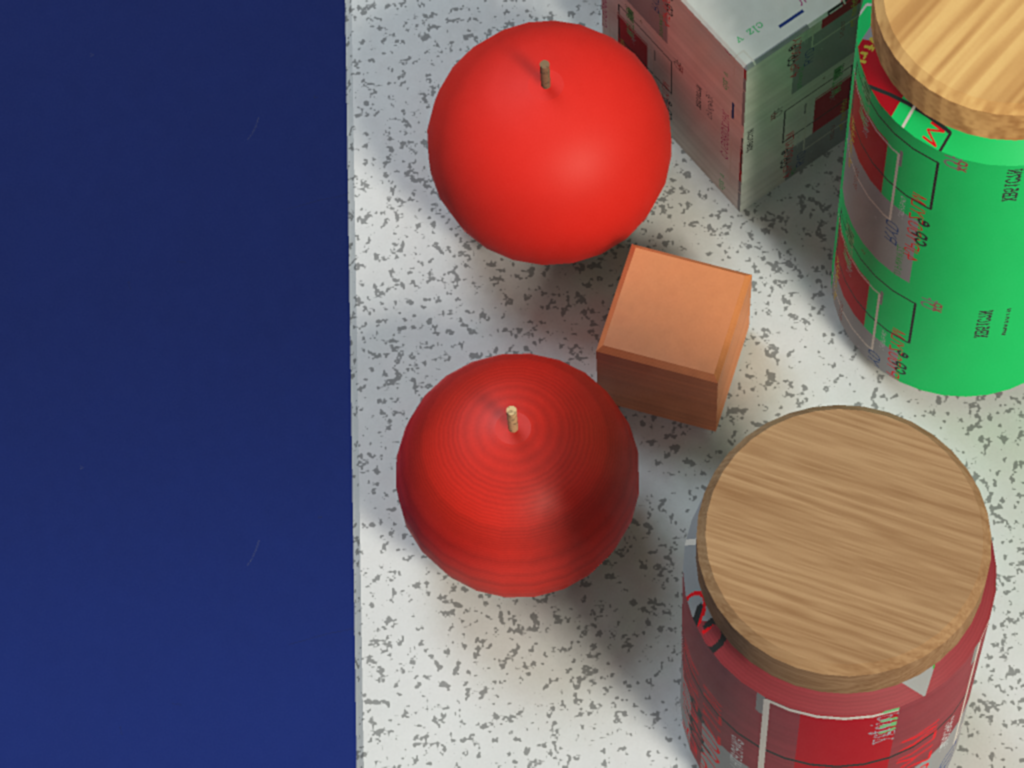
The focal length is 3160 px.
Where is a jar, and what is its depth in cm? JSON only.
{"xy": [834, 597], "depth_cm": 69.2}
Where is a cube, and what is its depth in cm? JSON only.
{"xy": [674, 336], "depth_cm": 81.3}
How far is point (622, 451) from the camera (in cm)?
78.7
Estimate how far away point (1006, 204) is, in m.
0.74
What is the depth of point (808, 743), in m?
0.72
